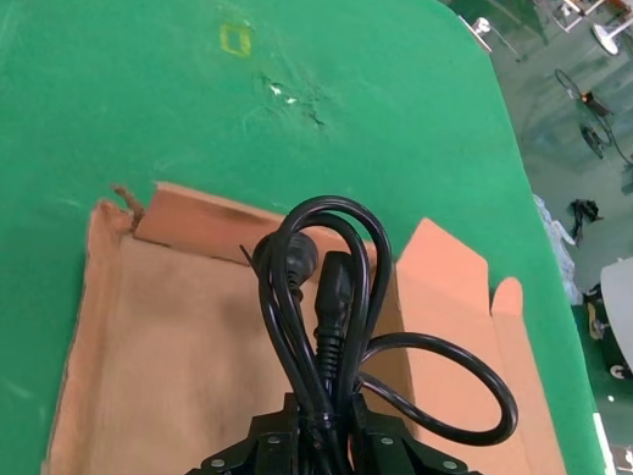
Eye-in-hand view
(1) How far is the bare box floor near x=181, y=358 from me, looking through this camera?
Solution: 11.3 in
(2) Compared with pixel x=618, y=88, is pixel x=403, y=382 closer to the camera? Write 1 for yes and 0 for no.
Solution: 1
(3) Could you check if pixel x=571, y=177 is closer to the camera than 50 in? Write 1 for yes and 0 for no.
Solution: 0
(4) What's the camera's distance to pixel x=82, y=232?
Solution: 11.3 in
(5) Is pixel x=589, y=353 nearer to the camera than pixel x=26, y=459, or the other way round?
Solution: Pixel x=26, y=459
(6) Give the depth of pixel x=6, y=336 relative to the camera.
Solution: 9.5 in
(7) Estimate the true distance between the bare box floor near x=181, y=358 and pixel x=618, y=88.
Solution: 192.1 in
